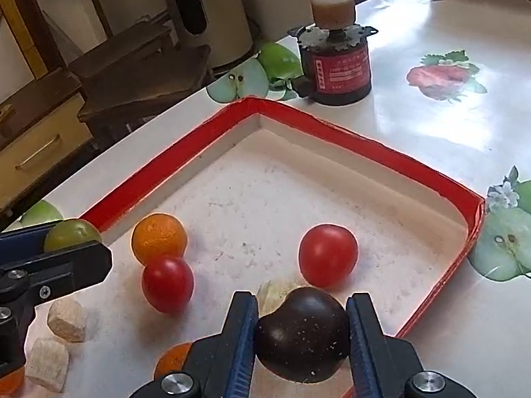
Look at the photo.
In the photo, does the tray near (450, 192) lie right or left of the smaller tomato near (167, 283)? right
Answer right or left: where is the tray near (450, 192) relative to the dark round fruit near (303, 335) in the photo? right
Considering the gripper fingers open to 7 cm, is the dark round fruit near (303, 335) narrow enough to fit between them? Yes.
